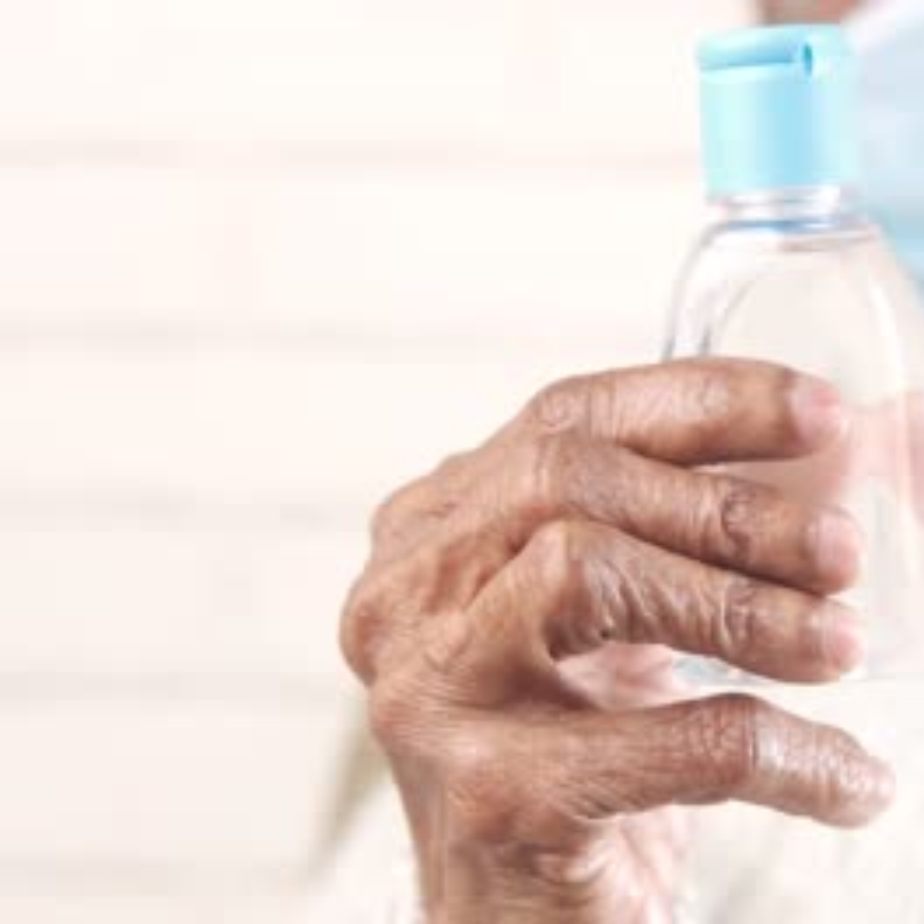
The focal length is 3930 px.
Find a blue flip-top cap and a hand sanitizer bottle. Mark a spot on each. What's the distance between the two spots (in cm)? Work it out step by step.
Blue flip-top cap: pixel (778, 110), depth ≈ 63.9 cm
Hand sanitizer bottle: pixel (820, 320), depth ≈ 67.1 cm
Offset in the image plane ≈ 3.4 cm
Depth offset = 67.1 − 63.9 = 3.2 cm
Straight-line distance = √(offset in the image plane² + depth offset²) = √(3.4² + 3.2²) = 4.7 cm
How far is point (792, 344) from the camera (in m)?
0.68
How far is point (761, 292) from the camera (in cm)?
66.9
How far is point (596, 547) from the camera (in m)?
0.66
